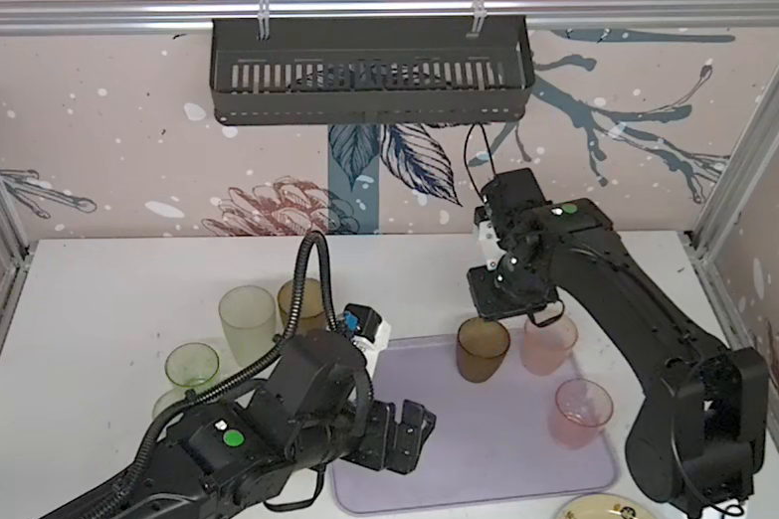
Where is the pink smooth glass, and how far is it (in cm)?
(573, 424), 92.2 cm
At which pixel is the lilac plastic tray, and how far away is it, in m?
(497, 445), 0.996 m
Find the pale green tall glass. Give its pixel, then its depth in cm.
(257, 324), 98.0 cm
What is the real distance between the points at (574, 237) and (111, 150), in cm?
73.9
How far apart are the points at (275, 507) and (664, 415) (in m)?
0.332
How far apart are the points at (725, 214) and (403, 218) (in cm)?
53.2
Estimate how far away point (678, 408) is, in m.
0.566
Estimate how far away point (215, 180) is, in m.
1.179
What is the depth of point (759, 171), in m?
1.125
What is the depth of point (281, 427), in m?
0.571
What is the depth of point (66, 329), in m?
1.112
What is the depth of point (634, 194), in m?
1.205
